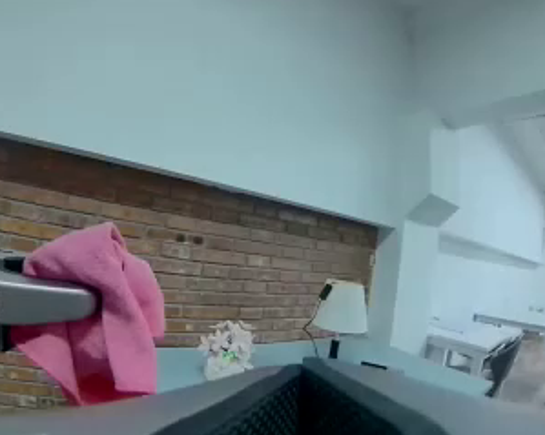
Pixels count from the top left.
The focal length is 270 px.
How far away from the viewer does the spot at (x=314, y=306) sit? I need it in m. No need to be exact. Answer in a sentence.
The camera is separated from the spot at (x=314, y=306) by 1.4 m.
How far is the spot at (x=354, y=46) located from the spot at (x=319, y=57)? I need it in m. No need to be exact. Answer in a sentence.
The segment joining the spot at (x=354, y=46) and the spot at (x=319, y=57) has a length of 0.3 m.
How far from the spot at (x=314, y=306) is the spot at (x=243, y=312)? I need it in m. No need to be exact. Answer in a sentence.
In the real scene, the spot at (x=243, y=312) and the spot at (x=314, y=306) are separated by 0.4 m, point to point.
how far away is the spot at (x=175, y=6) from the camera in this shot
I need it in m. No need to be exact. Answer in a sentence.
The distance from the camera to the spot at (x=175, y=6) comes out to 0.9 m.
